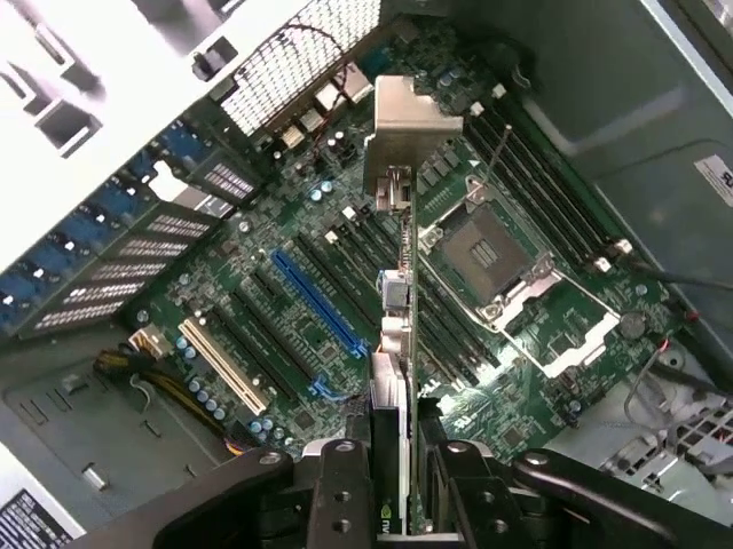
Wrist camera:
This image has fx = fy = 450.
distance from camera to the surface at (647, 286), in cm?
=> 33.9
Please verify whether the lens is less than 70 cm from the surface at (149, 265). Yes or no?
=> Yes
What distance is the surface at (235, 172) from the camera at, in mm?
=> 262
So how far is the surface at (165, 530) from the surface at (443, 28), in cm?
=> 35.2
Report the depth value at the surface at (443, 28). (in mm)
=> 328
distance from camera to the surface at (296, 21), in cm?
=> 21.7
